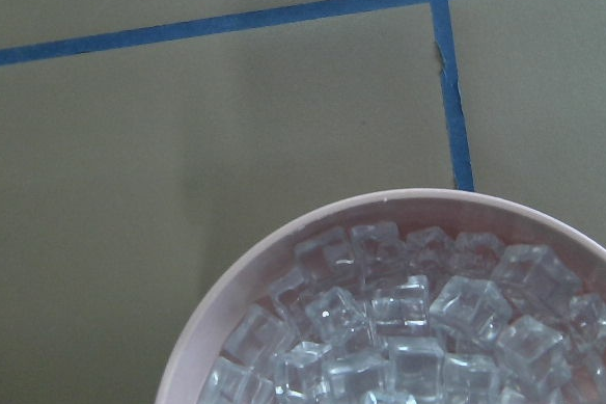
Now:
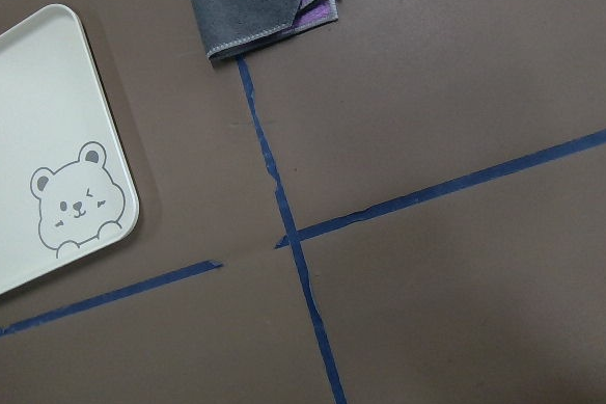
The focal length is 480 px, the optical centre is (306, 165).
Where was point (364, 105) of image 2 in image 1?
out of view
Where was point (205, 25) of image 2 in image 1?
out of view
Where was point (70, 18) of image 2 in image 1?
out of view
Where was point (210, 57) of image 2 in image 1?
out of view
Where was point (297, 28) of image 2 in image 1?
out of view
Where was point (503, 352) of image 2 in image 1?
[18, 280]
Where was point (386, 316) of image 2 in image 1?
out of view
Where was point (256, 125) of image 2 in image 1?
out of view
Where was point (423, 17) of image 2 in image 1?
out of view
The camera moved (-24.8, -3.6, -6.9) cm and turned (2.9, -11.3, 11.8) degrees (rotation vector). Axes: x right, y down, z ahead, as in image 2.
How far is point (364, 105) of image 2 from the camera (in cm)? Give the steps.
Same point in image 1: out of view, so can't triangulate
Depth: about 42.0 cm
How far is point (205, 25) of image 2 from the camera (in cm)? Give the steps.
Same point in image 1: out of view, so can't triangulate
Depth: about 45.4 cm
